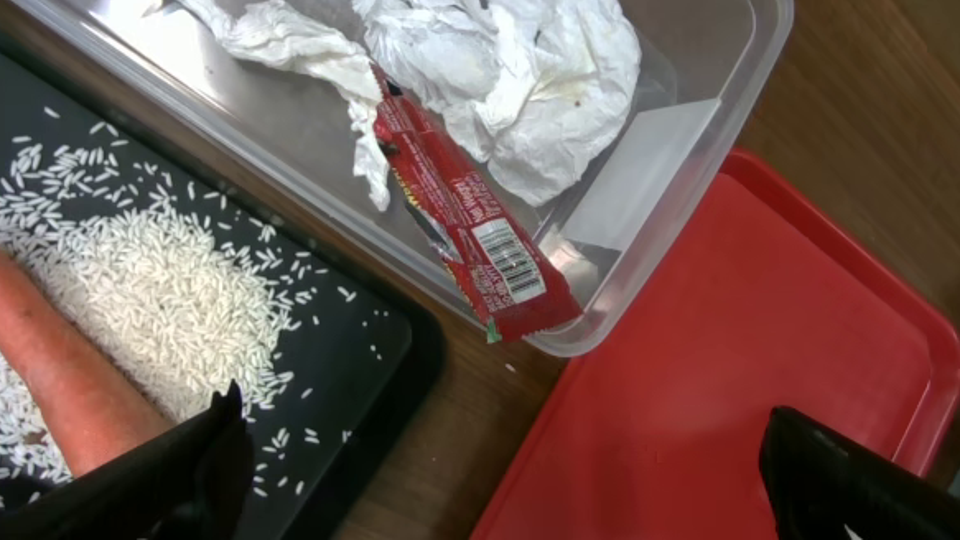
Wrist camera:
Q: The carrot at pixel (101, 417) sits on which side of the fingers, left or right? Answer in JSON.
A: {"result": "left"}
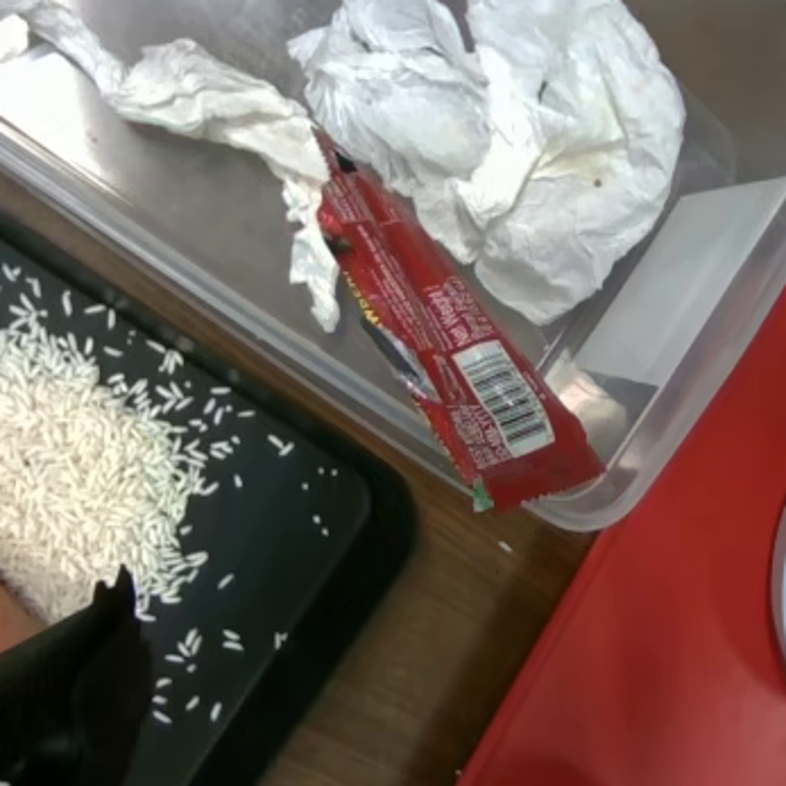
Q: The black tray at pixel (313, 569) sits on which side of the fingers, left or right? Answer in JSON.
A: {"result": "left"}
